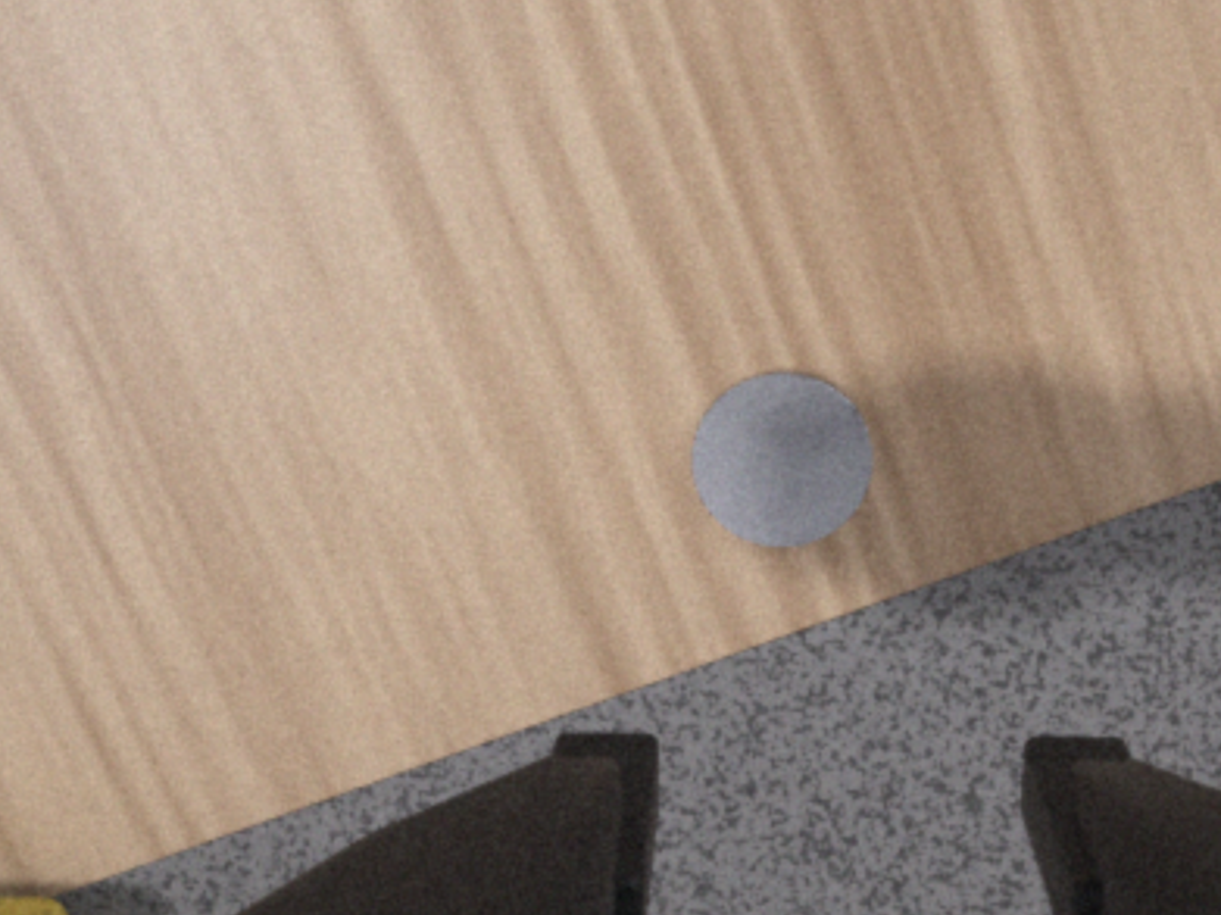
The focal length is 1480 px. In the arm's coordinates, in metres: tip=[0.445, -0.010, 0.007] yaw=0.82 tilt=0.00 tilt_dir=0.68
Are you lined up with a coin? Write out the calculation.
Coin: pixel (782, 460)
Spot straight below the gripper: (812, 537)
Error right in the picture ≈ -0.005 m
Error up in the picture ≈ 0.012 m
Picture right, in the arm's axes = (cos(yaw), sin(yaw)) = (cos(0.82), sin(0.82)) = (0.682, 0.731)
Picture up, in the arm's axes = (-sin(yaw), cos(yaw)) = (-0.731, 0.682)
Move = error right × picture right + error up × picture up = -0.005 × (0.682, 0.731) + 0.012 × (-0.731, 0.682) = (-0.012, 0.005) m
New position = tip + move = (0.445, -0.010) + (-0.012, 0.005) = (0.433, -0.005) m
Distance to move = √((-0.012)² + 0.005²) = 0.013 m
Lined up (within 0.02 m)? 0.013 < 0.02, so yes
